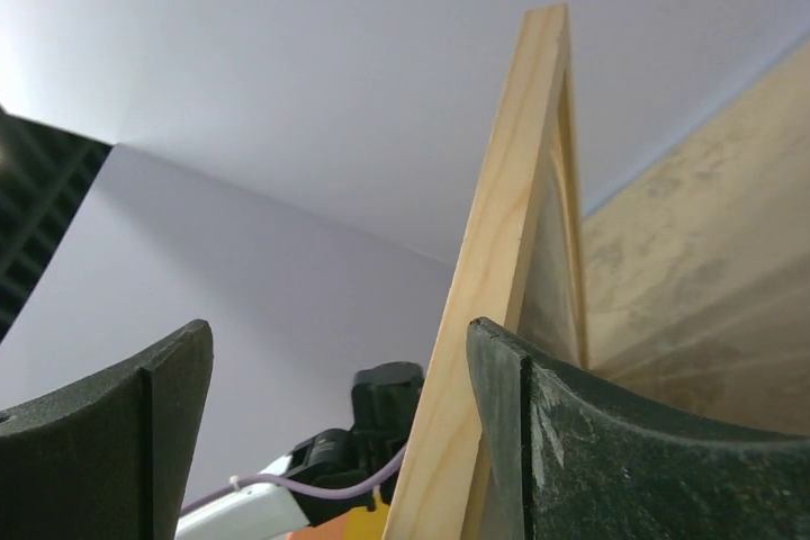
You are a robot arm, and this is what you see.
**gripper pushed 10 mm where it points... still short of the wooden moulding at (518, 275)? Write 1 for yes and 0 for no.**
1

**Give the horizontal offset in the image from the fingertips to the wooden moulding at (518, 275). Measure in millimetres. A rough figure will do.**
59 mm to the right

